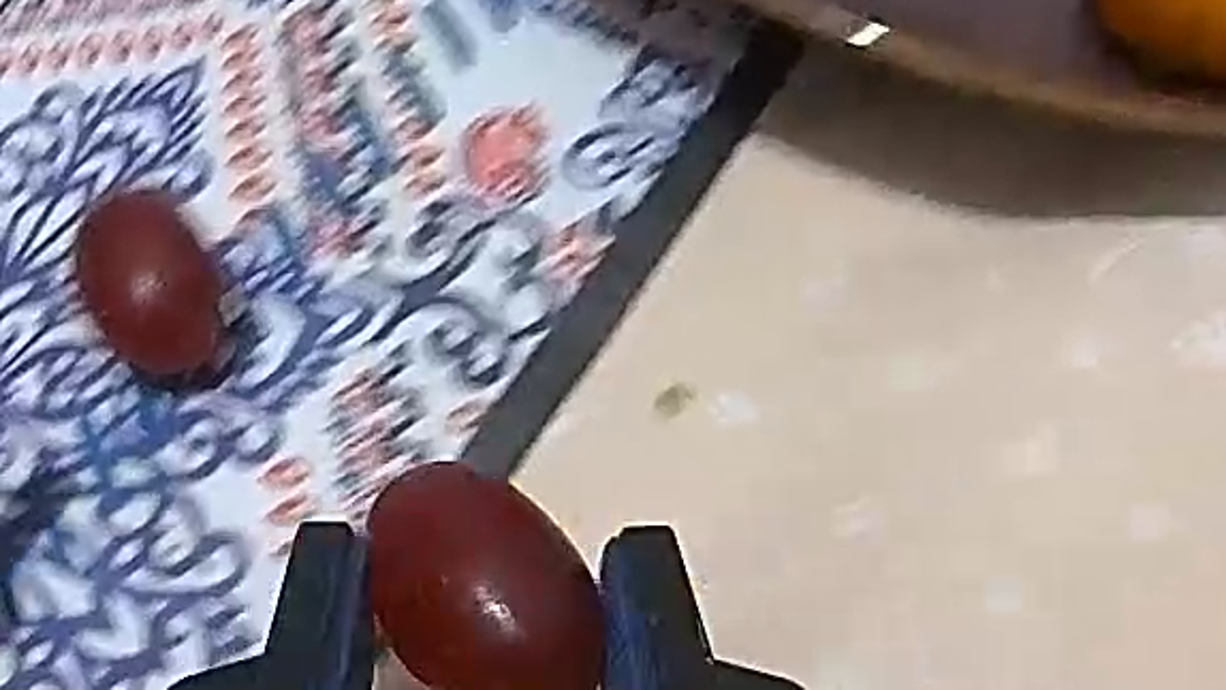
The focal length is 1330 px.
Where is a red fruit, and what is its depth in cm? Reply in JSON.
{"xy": [483, 597], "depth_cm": 11.5}
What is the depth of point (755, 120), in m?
0.183
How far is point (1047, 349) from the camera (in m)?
0.156
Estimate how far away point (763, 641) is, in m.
0.142
